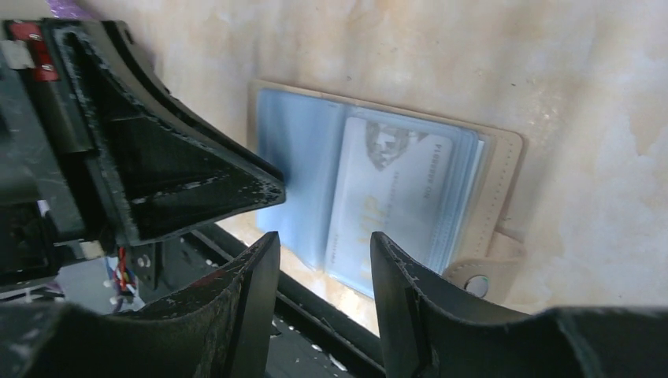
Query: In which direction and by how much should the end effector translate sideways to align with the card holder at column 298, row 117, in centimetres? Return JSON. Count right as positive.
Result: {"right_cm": -1.7}
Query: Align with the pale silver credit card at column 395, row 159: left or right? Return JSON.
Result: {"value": "right"}
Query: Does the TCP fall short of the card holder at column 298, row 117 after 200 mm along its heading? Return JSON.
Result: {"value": false}
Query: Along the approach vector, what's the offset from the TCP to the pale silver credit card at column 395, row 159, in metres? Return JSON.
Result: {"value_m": 0.037}
